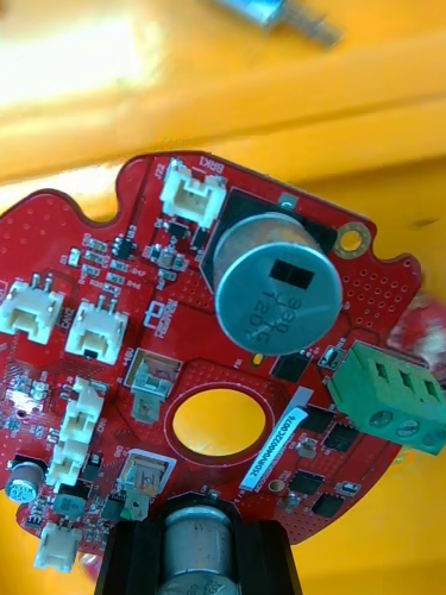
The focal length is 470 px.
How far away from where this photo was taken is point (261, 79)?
12.5 centimetres

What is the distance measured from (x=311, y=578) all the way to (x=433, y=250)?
198 mm

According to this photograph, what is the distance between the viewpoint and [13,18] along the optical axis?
17.5 cm

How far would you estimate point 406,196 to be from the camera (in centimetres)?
20.0

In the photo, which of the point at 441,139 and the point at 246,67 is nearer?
the point at 441,139

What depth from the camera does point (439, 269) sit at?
210 mm

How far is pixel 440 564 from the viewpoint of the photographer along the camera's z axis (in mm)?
267

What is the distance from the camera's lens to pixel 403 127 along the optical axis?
0.130m

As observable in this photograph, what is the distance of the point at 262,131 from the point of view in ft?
0.425

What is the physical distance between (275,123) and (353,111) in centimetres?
2.1

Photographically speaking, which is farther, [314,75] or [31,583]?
[31,583]

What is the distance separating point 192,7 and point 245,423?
7.09 inches

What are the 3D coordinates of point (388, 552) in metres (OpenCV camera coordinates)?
(0.094, 0.145, 0.263)

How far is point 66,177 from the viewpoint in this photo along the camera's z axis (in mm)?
132

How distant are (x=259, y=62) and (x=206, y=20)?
2.5 cm

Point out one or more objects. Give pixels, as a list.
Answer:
- red circuit board [163, 338]

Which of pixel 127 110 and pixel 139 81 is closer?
pixel 127 110

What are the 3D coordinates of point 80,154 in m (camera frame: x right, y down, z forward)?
(-0.040, -0.040, 0.130)
